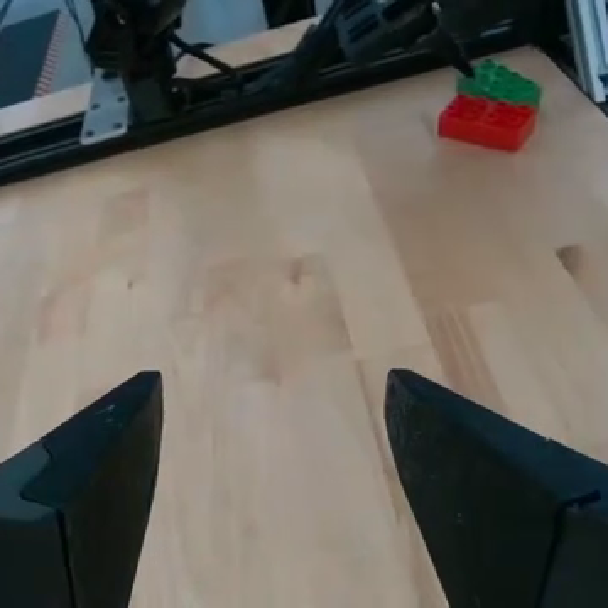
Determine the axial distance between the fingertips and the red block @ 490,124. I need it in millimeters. Approximately 350 mm.
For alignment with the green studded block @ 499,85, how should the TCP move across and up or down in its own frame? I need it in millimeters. Shift 209 mm right and 76 mm up.
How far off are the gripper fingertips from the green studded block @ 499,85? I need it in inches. The green studded block @ 499,85 is 17.4 in away.
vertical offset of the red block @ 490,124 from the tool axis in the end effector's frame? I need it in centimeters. Move the gripper 4.6 cm up.
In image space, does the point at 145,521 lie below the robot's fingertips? Yes.
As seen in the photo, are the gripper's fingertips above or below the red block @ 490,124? In the photo, the gripper's fingertips are below the red block @ 490,124.
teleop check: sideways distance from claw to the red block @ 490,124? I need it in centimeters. That's 19.3 cm right.
